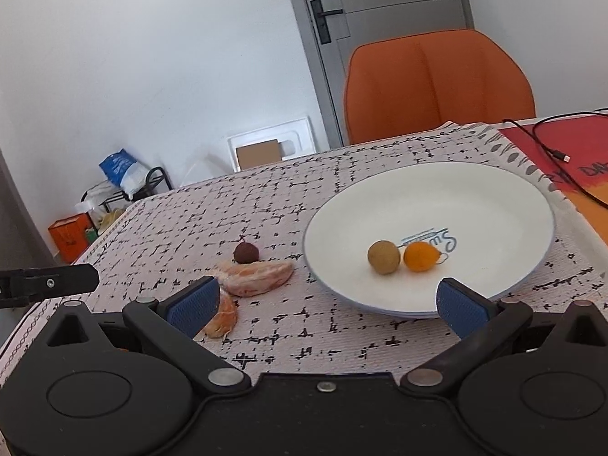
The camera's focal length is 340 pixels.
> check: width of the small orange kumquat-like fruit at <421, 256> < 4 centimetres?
yes
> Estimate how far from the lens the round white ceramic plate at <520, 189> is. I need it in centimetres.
The camera is 26.8 centimetres from the round white ceramic plate at <520, 189>.
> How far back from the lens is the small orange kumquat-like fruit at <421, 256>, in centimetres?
The small orange kumquat-like fruit at <421, 256> sits about 25.2 centimetres away.
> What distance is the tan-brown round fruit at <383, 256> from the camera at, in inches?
Approximately 10.2 inches.
